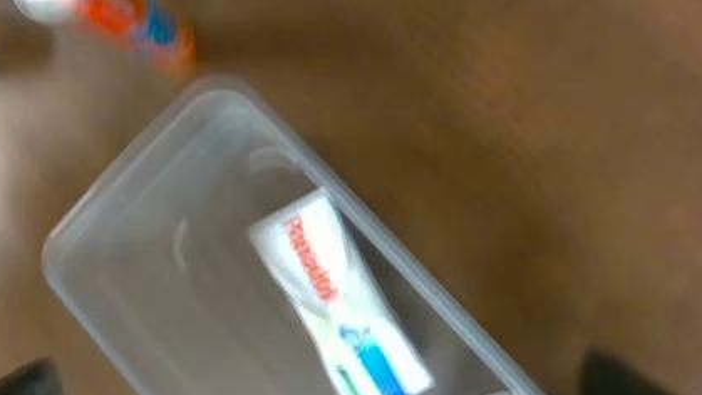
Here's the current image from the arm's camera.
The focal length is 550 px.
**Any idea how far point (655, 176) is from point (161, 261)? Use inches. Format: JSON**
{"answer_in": 11.7}

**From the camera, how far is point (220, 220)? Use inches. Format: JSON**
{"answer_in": 13.4}

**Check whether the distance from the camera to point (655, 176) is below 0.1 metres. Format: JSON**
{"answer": false}

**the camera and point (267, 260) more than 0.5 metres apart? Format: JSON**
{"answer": false}

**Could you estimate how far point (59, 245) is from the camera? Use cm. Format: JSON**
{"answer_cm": 24.7}

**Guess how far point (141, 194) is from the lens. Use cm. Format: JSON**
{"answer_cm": 26.8}

